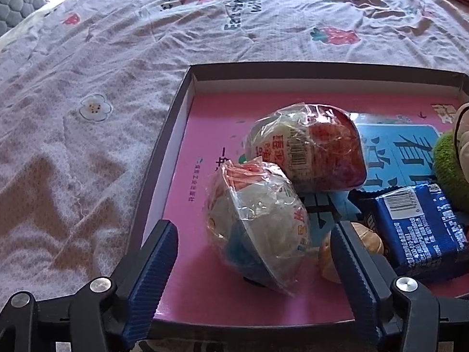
How far away does the wrapped bowl at 257,228 sit from the point where this was shot? I need it in millimeters. Digits only.
123
how wide the wrapped bowl at 257,228 is? I need it in millimeters. Digits only.
52
